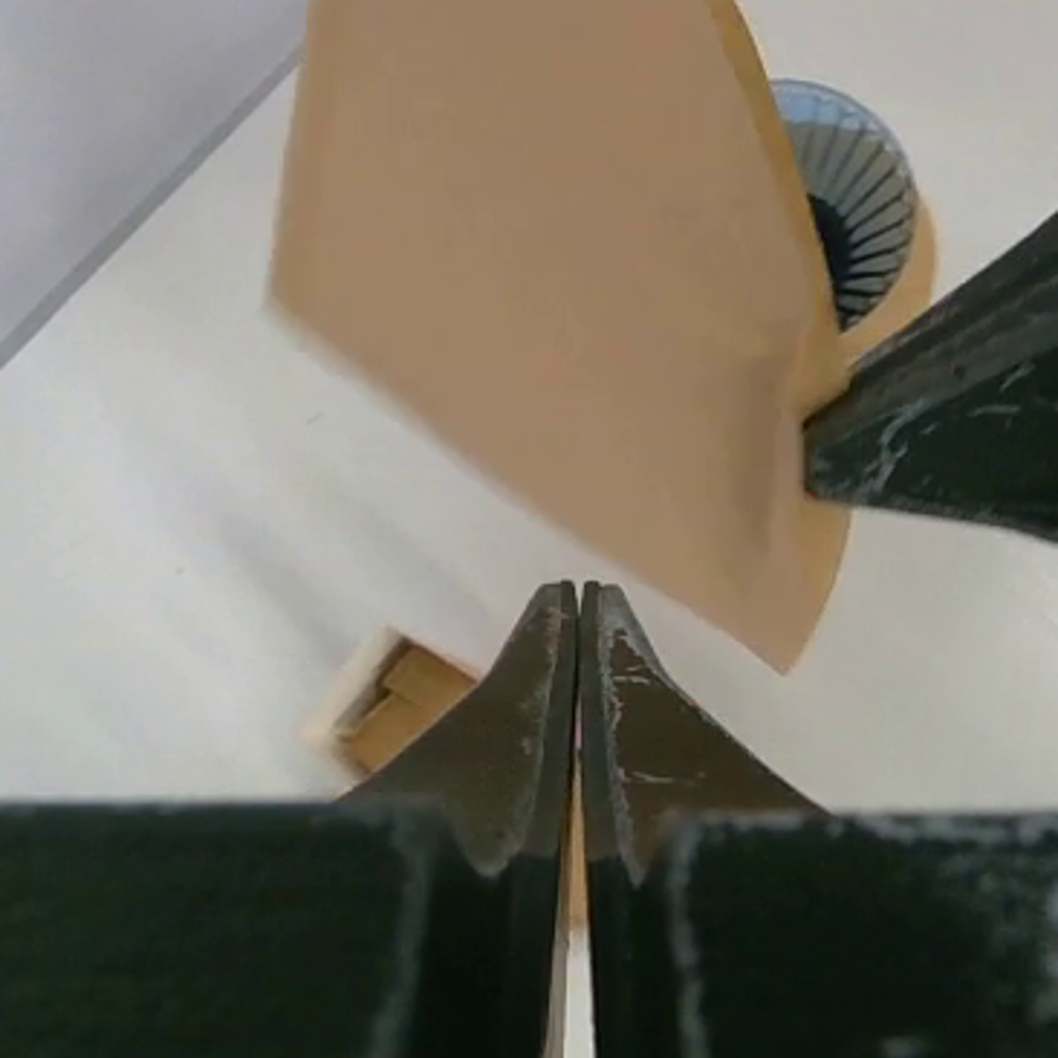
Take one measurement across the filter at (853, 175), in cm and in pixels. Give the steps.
Real size: about 7.2 cm
Endpoints: (828, 87), (887, 289)
Apparent size = sqrt((887 - 828)^2 + (289 - 87)^2) = 210 px
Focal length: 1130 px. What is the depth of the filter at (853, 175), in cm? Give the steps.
Distance from the camera = focal length * real size / apparent size = 1130 * 7.2 / 210 = 38.7 cm
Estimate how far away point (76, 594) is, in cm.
60.2
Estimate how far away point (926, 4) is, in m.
0.58
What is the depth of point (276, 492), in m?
0.59
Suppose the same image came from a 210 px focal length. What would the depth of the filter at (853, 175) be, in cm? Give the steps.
Distance from the camera = focal length * real size / apparent size = 210 * 7.2 / 210 = 7.2 cm
